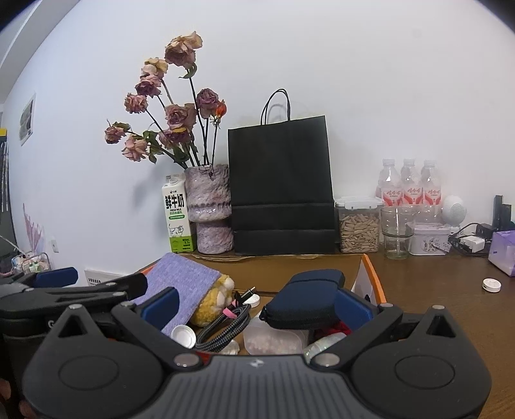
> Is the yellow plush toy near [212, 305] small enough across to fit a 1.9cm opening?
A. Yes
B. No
B.
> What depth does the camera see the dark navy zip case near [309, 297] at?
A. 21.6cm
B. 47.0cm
A.
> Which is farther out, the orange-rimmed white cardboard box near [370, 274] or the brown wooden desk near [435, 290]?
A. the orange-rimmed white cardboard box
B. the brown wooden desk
B.
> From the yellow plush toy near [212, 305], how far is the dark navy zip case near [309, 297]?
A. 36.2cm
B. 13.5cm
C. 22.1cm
B.
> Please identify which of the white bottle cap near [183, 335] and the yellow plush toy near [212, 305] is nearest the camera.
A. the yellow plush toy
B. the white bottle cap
B.
